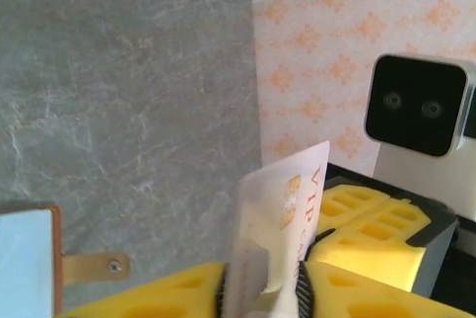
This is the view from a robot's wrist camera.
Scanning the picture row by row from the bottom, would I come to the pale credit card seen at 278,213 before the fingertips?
No.
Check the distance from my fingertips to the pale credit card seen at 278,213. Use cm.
The fingertips are 2.0 centimetres from the pale credit card seen at 278,213.
